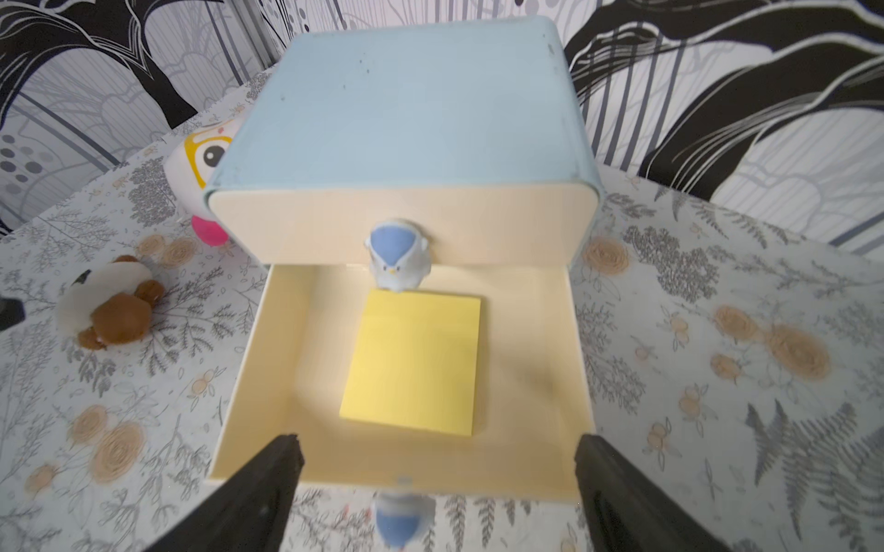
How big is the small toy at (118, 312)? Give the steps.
True span ≈ 8.1 cm
Opposite edges: (78, 277), (144, 335)
Span in the image = sqrt((144 - 78)^2 + (335 - 277)^2) = 88 px
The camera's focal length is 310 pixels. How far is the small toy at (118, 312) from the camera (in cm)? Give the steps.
Distance from the camera = focal length * true span / span in the image = 310 * 8.1 / 88 = 28.5 cm
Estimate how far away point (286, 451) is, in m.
0.088
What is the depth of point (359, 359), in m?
0.191
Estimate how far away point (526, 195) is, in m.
0.120
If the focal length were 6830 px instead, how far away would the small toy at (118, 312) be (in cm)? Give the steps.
Distance from the camera = focal length * true span / span in the image = 6830 * 8.1 / 88 = 628.7 cm
